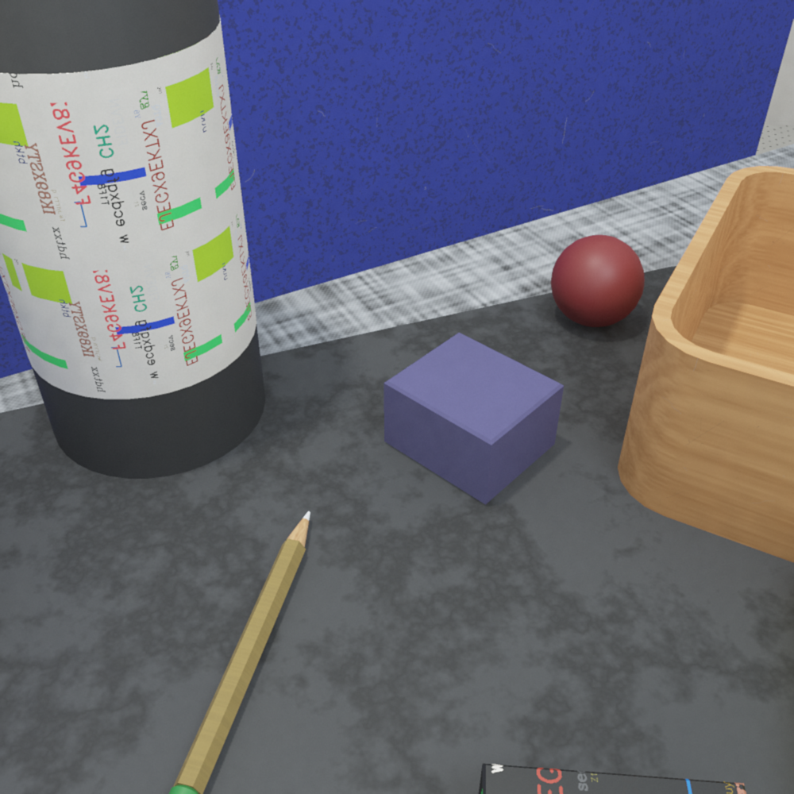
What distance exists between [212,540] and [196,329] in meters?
0.075

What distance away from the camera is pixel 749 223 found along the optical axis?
0.399 metres

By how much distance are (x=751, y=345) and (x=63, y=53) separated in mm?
309

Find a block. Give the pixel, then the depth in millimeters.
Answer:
(472, 415), 316 millimeters

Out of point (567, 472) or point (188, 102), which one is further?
point (567, 472)

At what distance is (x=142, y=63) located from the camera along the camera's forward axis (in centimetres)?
24.5

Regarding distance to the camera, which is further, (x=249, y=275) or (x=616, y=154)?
(x=616, y=154)

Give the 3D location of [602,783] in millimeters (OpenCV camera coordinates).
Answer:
(51, 95, 215)

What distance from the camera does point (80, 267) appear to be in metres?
0.276

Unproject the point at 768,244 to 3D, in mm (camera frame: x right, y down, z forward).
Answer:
(173, -71, 404)

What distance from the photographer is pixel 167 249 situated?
0.922ft

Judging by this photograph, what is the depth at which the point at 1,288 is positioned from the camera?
695mm

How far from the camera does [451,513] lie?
0.322m

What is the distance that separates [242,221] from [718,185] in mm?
341

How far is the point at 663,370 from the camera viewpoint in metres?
0.291

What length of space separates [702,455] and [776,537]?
4.0 cm

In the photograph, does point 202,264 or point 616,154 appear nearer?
point 202,264

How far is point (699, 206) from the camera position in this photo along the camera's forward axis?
1.682 ft
